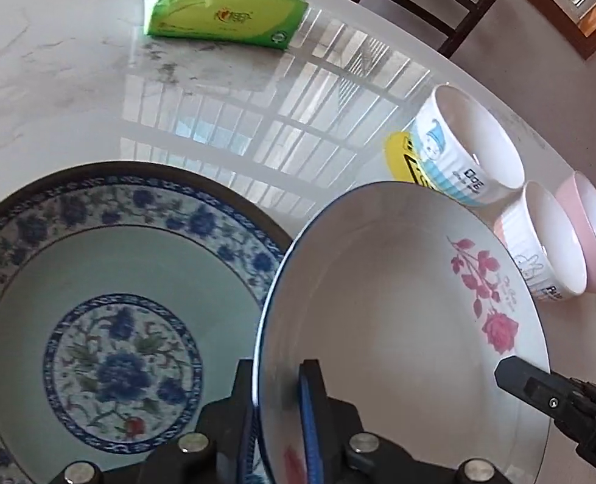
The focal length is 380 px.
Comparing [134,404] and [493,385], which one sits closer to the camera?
[134,404]

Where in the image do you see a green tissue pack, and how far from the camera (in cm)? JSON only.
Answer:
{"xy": [223, 8], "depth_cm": 25.4}

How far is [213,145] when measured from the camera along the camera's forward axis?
238 millimetres

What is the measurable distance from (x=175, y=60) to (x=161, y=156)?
10.4cm

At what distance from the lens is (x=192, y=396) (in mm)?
155

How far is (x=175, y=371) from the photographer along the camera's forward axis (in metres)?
0.16

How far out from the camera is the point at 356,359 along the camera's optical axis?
14.6 cm

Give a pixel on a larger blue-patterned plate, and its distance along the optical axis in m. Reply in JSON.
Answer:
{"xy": [89, 337], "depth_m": 0.148}

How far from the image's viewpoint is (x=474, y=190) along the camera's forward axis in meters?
0.27

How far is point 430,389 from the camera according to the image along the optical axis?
0.16m

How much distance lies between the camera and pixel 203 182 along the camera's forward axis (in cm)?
17.7

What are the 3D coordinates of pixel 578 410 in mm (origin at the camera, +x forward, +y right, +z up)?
(130, 138, -77)

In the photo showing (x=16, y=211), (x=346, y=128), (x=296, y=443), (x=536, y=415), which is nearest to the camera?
(x=296, y=443)

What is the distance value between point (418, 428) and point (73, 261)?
0.589 ft

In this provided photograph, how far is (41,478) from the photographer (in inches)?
4.15

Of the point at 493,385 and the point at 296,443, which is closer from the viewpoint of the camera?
the point at 296,443

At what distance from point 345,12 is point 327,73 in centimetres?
18.6

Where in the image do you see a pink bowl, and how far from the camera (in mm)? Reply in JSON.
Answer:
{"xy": [595, 240], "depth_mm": 288}

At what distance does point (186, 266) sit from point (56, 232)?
0.07 meters

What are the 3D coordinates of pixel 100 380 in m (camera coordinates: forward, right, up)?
(0.142, -0.088, -0.061)
